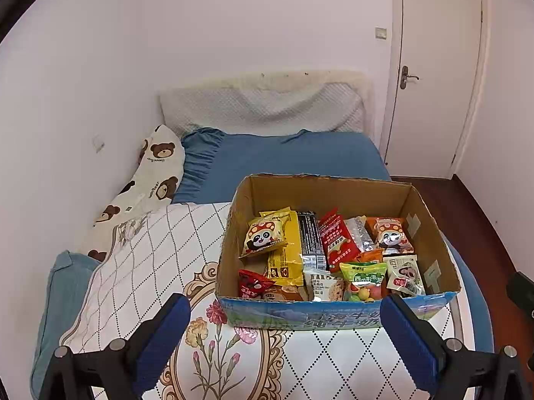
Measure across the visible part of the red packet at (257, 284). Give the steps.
Real size ≈ 5.2 cm
Endpoints: (238, 284), (273, 284)
Size in the image = 273 - 238 = 35 px
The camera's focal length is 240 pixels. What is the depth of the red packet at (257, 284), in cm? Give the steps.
Depth = focal length · real size / size in the image = 240 · 5.2 / 35 = 35.7 cm
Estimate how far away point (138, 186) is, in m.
1.061
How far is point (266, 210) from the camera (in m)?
0.469
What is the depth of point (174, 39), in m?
1.085
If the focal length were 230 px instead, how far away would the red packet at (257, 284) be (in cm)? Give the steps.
Depth = focal length · real size / size in the image = 230 · 5.2 / 35 = 34.2 cm
